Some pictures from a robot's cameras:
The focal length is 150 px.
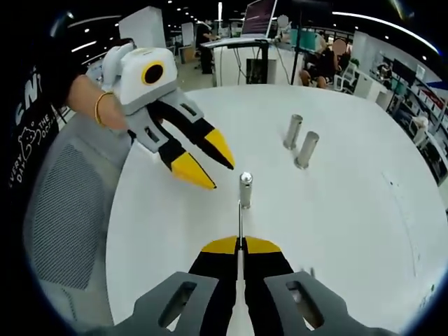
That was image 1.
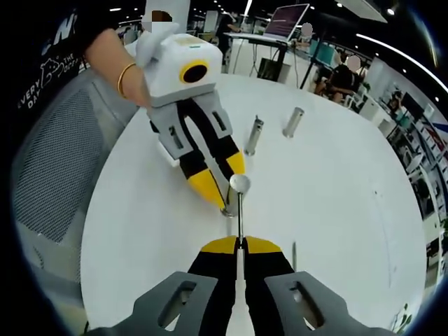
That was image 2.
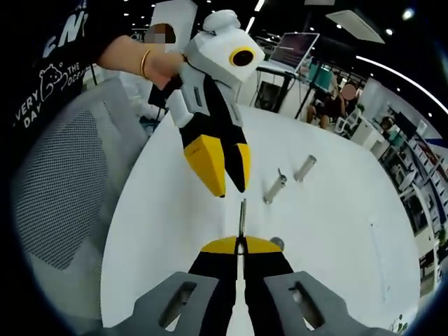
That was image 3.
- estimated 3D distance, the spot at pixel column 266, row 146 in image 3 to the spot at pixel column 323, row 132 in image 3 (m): 0.404
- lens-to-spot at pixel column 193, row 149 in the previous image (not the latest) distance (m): 0.139
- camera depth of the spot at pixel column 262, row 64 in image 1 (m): 0.641
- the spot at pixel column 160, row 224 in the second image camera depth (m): 0.153
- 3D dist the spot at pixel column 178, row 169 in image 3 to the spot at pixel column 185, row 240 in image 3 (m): 0.130
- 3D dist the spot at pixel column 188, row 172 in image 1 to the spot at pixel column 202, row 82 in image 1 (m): 2.910
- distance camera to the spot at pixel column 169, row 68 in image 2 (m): 0.086
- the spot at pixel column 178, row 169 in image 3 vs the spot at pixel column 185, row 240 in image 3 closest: spot at pixel column 185, row 240 in image 3
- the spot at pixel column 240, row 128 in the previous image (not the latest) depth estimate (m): 0.274
